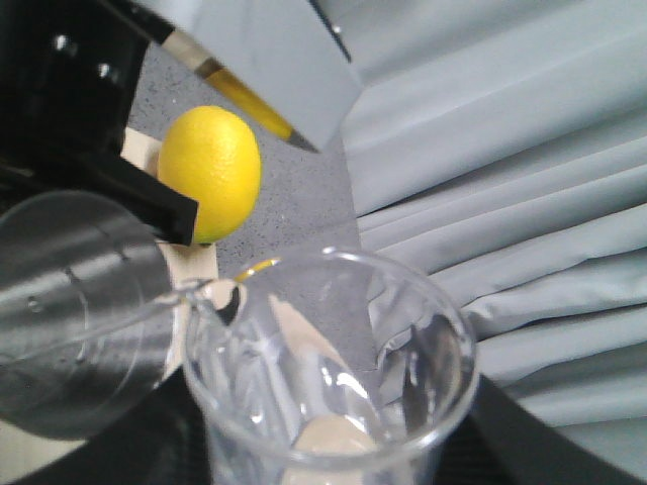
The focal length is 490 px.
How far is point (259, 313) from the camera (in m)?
0.11
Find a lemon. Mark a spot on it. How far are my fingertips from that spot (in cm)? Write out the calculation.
Where the fingertips would meet: pixel (330, 366), depth ~ 11.7 cm
Lemon: pixel (209, 157), depth ~ 28.7 cm
Ahead = object depth - fingertip depth = 28.7 - 11.7 = 17.0 cm
Right of the fingertips ~ -6.9 cm
Down from the fingertips ~ -7.5 cm
Total distance = sqrt(ahead**2 + right**2 + down**2) = sqrt(17.0**2 + (-6.9)**2 + (-7.5)**2) = 19.8 cm
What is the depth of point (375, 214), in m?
0.68
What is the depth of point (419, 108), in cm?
68.8
